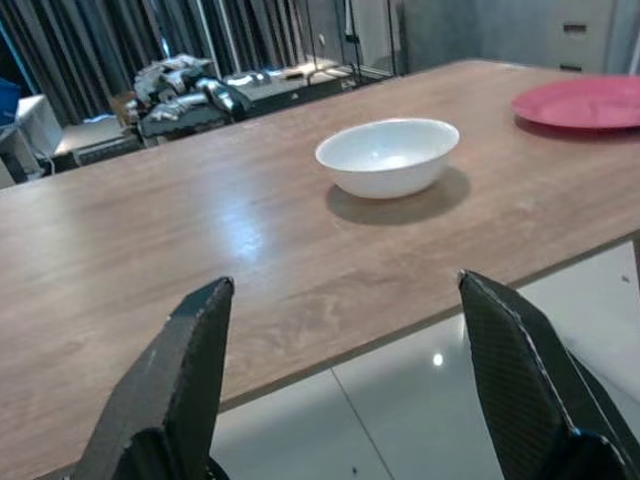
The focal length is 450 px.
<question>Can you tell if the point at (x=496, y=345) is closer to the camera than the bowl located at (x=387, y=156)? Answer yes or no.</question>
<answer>Yes.</answer>
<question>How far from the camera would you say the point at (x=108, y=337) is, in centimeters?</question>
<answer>32.5 cm.</answer>
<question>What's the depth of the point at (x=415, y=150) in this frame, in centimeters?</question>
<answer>50.7 cm.</answer>
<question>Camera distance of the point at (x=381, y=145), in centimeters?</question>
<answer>51.5 cm.</answer>
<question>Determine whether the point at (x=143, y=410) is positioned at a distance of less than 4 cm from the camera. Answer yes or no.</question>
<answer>No.</answer>
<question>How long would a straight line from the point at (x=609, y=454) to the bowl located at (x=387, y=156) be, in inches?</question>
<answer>18.3 in.</answer>
